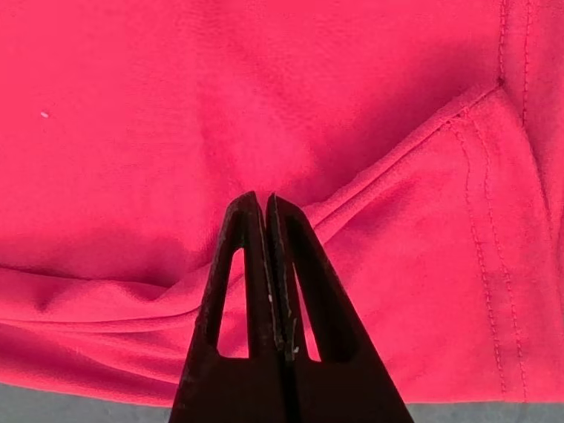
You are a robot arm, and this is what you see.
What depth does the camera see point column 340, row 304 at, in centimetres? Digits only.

10.2

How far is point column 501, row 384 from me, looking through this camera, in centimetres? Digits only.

19.3

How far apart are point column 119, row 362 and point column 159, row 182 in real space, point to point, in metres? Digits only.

0.082

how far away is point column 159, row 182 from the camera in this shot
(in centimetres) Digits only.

17.1

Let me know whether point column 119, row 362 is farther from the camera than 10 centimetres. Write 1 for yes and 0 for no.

1

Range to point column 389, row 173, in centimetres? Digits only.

15.9

